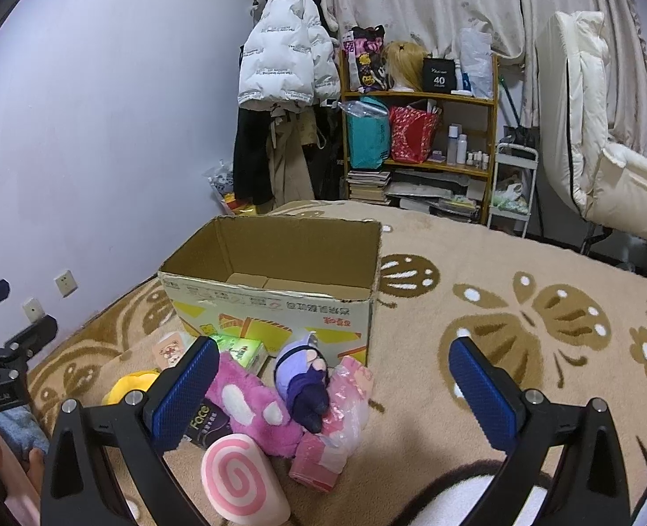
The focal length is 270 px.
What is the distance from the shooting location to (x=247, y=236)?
1.275 feet

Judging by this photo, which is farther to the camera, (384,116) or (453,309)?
(384,116)

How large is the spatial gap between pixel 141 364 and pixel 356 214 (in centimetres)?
54.4

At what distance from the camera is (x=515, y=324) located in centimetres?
29.7

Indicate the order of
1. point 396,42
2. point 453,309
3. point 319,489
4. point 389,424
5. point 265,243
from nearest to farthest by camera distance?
1. point 319,489
2. point 389,424
3. point 453,309
4. point 265,243
5. point 396,42

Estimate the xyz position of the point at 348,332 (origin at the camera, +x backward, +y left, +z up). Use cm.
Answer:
(-24.6, -2.3, -6.4)

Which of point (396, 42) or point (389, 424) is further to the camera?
point (396, 42)

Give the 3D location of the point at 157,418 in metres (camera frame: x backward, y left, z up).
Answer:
(-0.057, 0.047, -0.044)

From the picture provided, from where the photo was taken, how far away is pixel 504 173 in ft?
3.239

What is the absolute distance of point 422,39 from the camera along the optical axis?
91.2 centimetres

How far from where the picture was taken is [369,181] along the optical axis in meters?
1.209

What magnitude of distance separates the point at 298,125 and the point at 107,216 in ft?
3.093

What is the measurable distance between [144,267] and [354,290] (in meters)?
1.111

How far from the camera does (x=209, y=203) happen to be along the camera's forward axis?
129.9 centimetres

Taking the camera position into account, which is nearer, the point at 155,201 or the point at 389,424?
the point at 389,424

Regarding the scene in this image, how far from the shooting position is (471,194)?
3.629 ft

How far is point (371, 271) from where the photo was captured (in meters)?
0.368

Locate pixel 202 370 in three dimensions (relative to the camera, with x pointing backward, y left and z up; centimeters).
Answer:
(-8.8, 4.5, -4.0)

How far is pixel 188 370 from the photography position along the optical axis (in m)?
0.079

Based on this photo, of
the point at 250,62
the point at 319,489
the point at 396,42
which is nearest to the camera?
the point at 319,489

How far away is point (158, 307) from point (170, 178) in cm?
92.0

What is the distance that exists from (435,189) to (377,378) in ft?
3.611

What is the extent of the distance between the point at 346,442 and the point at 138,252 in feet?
3.974
